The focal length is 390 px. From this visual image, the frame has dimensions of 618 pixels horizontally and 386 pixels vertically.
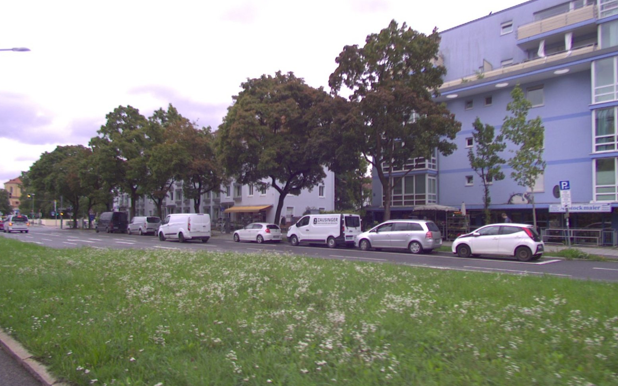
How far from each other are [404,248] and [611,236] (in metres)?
13.7

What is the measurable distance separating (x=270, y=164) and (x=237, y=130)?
9.88 feet

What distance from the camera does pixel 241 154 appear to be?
1078 inches

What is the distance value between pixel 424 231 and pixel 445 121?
22.7 feet

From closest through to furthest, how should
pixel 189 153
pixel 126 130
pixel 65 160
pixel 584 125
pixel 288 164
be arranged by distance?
pixel 584 125 → pixel 288 164 → pixel 189 153 → pixel 126 130 → pixel 65 160

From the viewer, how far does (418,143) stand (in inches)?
921

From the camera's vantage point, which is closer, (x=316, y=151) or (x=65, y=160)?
(x=316, y=151)

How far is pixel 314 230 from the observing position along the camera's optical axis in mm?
22977

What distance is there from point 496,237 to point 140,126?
44.0 meters

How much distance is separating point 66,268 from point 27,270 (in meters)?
0.80

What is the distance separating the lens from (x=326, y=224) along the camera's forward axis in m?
22.5

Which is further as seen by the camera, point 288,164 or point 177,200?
point 177,200

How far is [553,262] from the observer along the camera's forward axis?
14754mm

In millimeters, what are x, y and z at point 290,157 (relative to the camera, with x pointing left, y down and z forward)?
(1291, -2347, 26679)

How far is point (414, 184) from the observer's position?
3072 centimetres

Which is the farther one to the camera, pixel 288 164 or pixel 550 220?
pixel 288 164

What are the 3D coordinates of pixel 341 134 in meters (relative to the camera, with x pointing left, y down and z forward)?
(-2.17, -3.75, 26.34)

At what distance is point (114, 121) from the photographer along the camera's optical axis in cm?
4812

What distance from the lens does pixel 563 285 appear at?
7.47 meters

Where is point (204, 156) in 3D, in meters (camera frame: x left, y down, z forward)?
(9.64, -3.25, 36.53)

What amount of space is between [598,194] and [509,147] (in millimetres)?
6312

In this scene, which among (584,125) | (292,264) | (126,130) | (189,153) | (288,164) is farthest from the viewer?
(126,130)

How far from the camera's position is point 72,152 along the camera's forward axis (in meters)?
65.1
